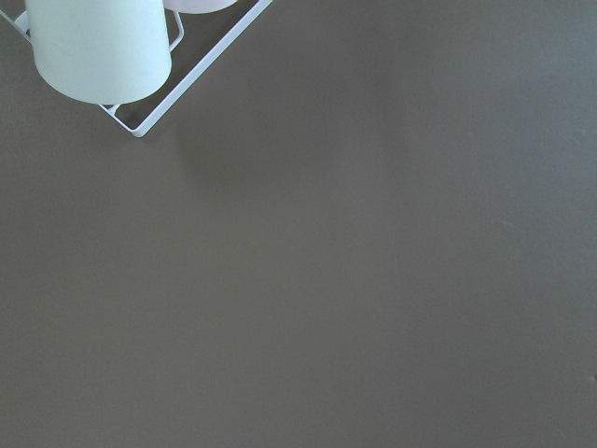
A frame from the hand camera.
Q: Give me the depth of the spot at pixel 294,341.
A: Approximately 12.7 inches.
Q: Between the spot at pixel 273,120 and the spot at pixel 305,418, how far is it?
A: ~8.9 inches
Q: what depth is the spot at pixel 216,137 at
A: That's 13.2 inches.
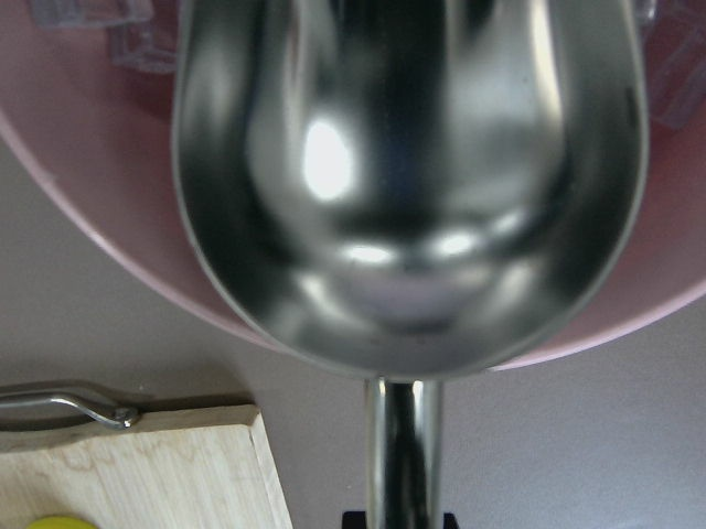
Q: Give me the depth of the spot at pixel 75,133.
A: Approximately 5.1 inches.
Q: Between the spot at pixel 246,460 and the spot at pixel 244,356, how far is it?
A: ~1.9 inches
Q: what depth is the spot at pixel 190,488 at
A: That's 9.9 inches.
